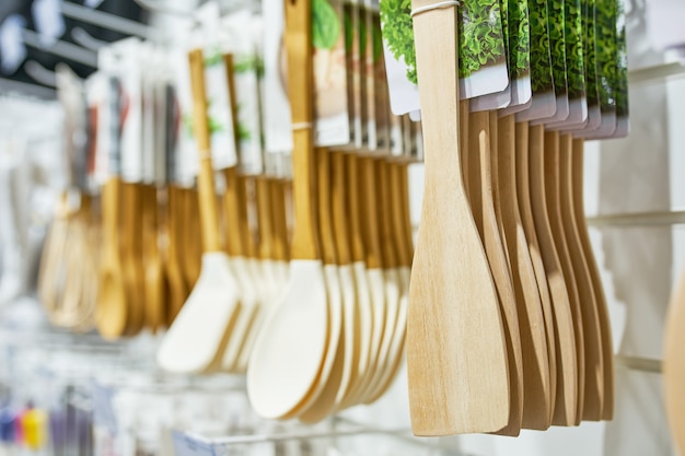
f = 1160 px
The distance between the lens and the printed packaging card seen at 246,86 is 105.5cm.
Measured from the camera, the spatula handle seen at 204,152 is 107.1cm away.
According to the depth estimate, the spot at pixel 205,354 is 104.2cm from the camera.
